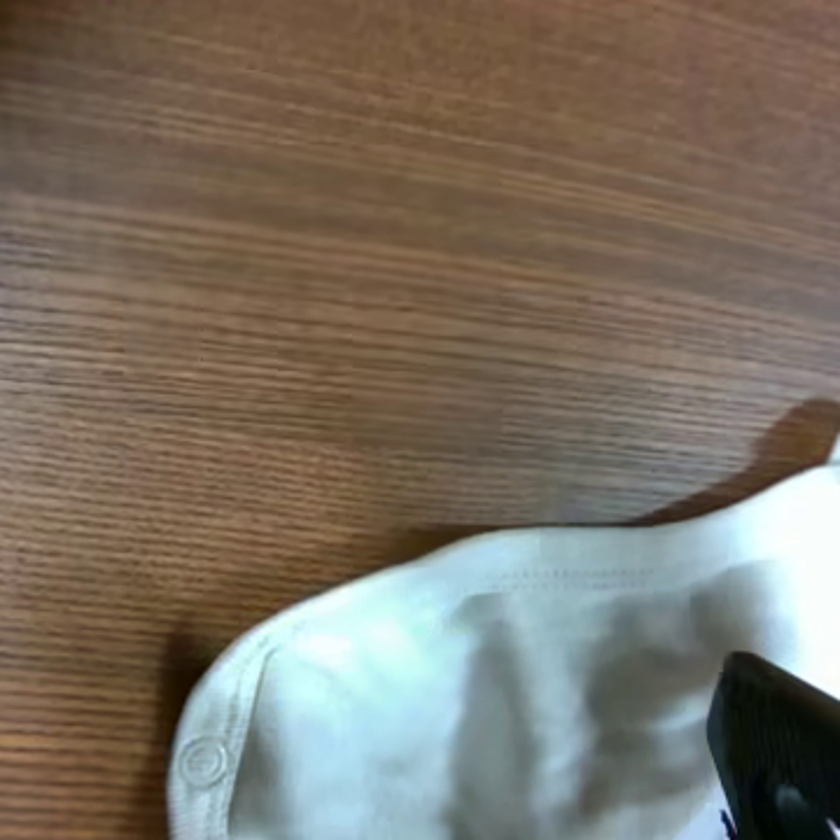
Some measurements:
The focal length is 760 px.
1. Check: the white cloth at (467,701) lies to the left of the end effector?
No
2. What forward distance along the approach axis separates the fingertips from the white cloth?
5.0 centimeters
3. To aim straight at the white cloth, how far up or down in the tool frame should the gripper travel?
5.4 centimeters down
